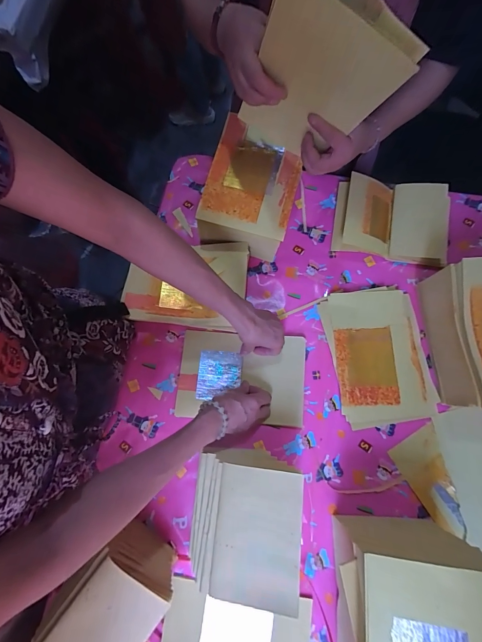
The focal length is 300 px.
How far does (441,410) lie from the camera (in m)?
0.554

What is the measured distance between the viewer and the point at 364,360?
1.877ft

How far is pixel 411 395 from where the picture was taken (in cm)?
55.9

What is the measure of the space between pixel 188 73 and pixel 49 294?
1.479 m

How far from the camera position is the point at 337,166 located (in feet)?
1.499

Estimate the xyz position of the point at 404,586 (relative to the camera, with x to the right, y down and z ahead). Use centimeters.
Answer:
(19.0, 30.8, 36.1)

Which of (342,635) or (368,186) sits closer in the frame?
(342,635)

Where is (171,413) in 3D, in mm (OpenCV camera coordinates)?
(-128, 170, 568)

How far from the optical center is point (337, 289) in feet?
2.005

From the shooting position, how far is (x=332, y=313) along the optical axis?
0.591 metres

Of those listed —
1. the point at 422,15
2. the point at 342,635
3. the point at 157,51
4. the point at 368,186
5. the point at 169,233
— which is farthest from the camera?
the point at 157,51

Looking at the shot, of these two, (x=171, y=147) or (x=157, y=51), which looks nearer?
(x=157, y=51)

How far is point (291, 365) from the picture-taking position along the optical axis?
0.573m

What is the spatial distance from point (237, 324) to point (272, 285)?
0.602 feet

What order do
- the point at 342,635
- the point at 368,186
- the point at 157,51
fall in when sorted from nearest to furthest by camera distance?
the point at 342,635, the point at 368,186, the point at 157,51

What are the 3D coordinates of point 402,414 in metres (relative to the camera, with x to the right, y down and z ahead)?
(0.294, 0.168, 0.554)

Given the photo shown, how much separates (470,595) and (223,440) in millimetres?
364

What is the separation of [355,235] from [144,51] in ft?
4.893

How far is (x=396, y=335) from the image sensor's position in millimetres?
580

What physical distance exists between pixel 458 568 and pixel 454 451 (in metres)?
0.226

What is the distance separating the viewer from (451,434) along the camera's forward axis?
0.545 metres

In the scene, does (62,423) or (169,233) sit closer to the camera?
(62,423)

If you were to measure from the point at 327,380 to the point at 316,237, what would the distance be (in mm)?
293
